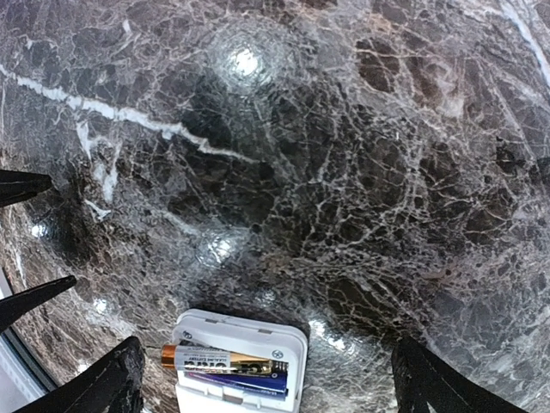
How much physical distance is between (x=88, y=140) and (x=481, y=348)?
197 millimetres

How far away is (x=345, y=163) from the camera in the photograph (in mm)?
94

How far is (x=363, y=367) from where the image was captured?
0.103 metres

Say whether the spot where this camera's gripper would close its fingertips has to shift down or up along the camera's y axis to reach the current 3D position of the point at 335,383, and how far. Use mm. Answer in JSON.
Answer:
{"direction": "down", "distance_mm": 23}

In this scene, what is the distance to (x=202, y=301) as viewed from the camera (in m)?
0.117

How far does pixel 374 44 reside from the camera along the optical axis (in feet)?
0.276

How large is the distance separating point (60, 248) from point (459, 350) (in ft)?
0.668

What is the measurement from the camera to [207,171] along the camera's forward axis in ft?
0.350

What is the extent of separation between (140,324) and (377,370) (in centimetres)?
11.2

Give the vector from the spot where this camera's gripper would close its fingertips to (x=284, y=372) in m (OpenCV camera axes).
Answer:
(0.006, 0.009, 0.004)

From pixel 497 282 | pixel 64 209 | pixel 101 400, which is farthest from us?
pixel 64 209

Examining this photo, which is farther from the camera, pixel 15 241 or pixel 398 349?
pixel 15 241

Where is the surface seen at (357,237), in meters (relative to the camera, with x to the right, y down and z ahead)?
(0.031, 0.010, 0.096)

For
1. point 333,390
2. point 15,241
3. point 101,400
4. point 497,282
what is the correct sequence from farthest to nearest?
point 15,241
point 333,390
point 497,282
point 101,400

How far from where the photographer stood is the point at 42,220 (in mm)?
140

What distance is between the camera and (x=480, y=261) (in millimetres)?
86

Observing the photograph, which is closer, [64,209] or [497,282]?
[497,282]

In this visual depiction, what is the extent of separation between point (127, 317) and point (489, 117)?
0.178 meters

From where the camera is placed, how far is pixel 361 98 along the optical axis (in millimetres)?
89

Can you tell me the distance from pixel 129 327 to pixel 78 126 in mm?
104

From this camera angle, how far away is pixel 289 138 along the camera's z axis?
0.097 metres

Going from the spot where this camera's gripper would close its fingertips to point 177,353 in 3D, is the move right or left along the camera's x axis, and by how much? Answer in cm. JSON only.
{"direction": "left", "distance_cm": 3.4}

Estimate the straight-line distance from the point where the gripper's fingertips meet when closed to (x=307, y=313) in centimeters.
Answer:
2.3

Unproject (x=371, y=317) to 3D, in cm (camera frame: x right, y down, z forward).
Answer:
(3.9, 4.1, 9.9)

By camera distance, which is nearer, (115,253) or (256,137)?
(256,137)

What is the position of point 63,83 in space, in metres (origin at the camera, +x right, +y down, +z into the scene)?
(-0.108, -0.065, 0.121)

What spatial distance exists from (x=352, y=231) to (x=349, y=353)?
5.0 cm
